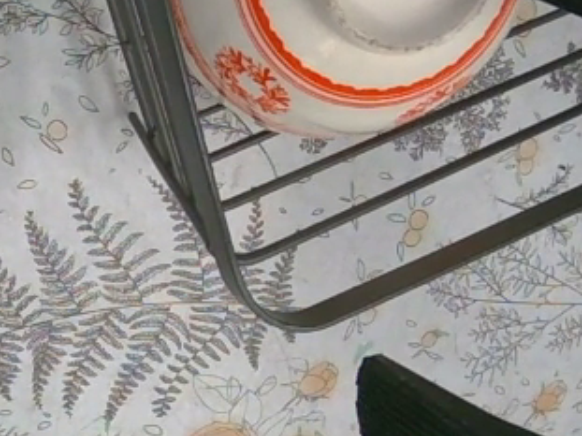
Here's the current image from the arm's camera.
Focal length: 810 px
Pixel <304, 94> is how far from the camera (cm)? No need to be exact. Format: JSON
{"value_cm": 22}
Find the depth of pixel <558, 77>. I need it in cm. No need to be exact. Format: JSON
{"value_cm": 38}
In this picture, how far from the camera is pixel <122, 79> (cm)? No need to be exact. Format: JSON
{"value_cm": 28}
